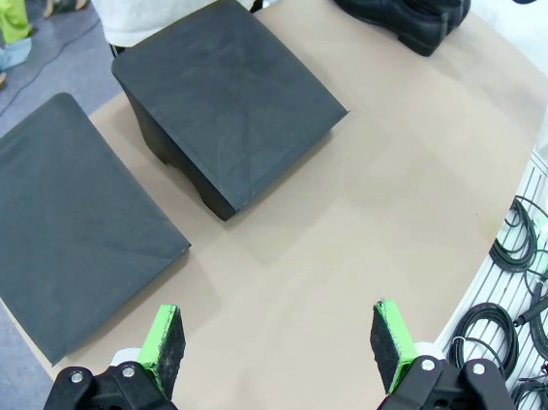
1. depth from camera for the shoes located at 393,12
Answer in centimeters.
Approximately 58.0cm
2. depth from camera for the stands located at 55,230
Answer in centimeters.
Approximately 32.9cm
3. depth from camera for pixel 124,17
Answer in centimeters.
Approximately 51.1cm
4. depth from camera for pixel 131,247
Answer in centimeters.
Approximately 35.2cm
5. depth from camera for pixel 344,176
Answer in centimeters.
Approximately 49.6cm
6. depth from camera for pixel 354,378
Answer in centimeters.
Approximately 39.1cm
